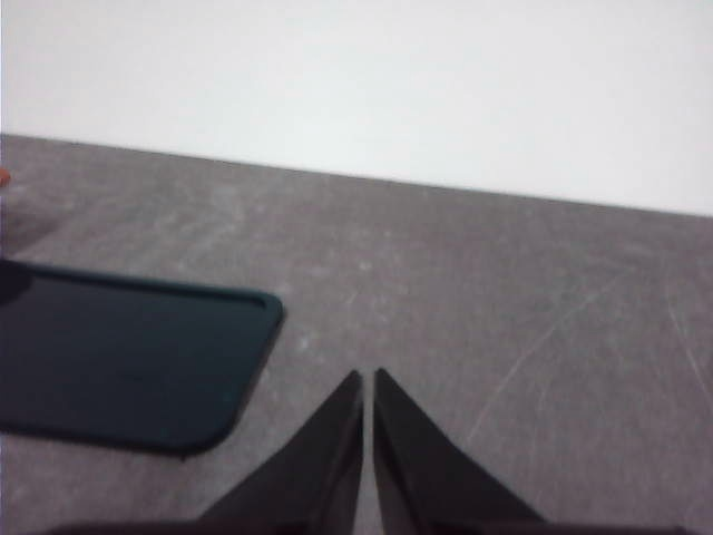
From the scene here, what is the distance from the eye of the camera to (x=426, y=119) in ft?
2.181

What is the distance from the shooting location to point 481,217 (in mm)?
620

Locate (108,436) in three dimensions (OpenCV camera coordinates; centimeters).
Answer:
(-13.8, 9.1, 27.1)

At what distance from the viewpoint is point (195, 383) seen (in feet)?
1.032

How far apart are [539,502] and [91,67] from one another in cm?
74.1

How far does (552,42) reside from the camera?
0.609 meters

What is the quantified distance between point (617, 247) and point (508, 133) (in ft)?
0.666

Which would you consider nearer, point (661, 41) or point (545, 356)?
point (545, 356)

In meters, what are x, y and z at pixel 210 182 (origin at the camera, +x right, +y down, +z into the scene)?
(-0.200, -0.108, 0.647)

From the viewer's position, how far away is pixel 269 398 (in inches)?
12.35

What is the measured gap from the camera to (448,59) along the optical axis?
0.630m

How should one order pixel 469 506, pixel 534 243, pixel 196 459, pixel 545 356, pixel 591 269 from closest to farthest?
1. pixel 469 506
2. pixel 196 459
3. pixel 545 356
4. pixel 591 269
5. pixel 534 243

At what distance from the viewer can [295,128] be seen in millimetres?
690

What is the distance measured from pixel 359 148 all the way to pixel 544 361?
420 millimetres

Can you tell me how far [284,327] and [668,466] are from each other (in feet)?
0.863

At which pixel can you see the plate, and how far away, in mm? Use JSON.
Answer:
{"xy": [123, 362], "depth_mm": 327}

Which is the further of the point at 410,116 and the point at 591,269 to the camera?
the point at 410,116

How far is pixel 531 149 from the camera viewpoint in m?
0.666
